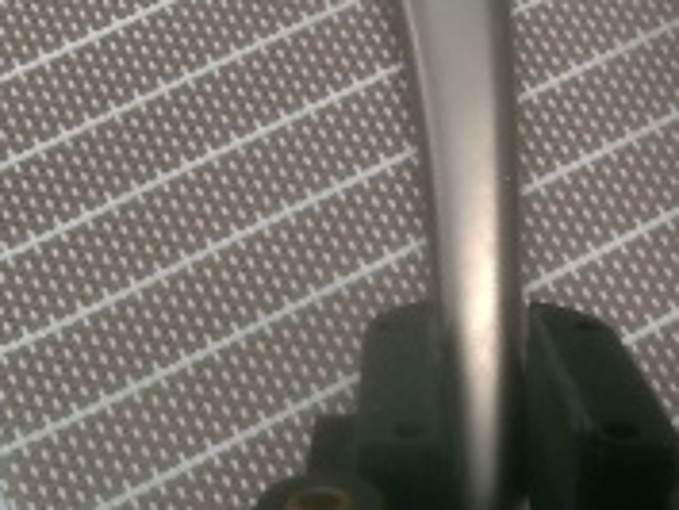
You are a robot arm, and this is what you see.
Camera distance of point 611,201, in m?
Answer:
About 0.116 metres
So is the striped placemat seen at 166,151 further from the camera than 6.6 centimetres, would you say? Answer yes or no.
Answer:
Yes
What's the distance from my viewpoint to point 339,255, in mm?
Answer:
About 116 millimetres
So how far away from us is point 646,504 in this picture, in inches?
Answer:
About 2.8 inches
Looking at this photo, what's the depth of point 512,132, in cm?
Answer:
About 10.8 centimetres
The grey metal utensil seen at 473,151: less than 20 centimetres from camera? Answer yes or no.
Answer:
Yes
